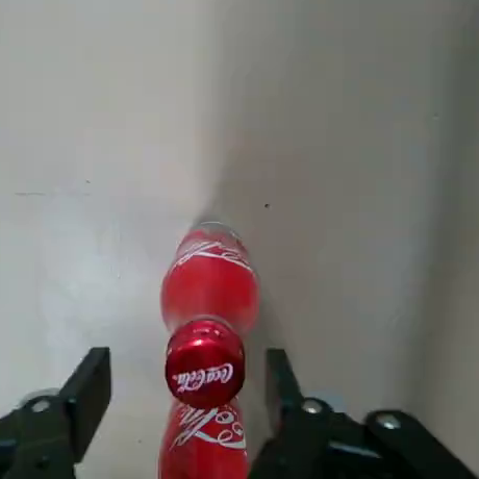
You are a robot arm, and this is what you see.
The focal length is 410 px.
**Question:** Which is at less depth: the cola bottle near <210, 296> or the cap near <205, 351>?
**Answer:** The cap

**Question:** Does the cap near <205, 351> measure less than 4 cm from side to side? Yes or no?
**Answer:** Yes

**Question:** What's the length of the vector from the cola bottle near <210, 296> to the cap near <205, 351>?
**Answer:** 4.5 cm

